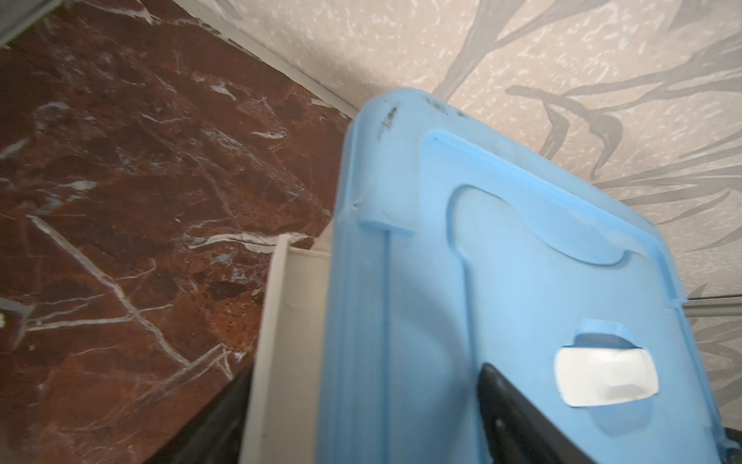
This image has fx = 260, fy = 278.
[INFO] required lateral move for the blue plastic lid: right
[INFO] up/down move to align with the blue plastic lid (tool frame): up by 0.022 metres
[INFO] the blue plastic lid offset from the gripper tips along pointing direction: 0.039 metres
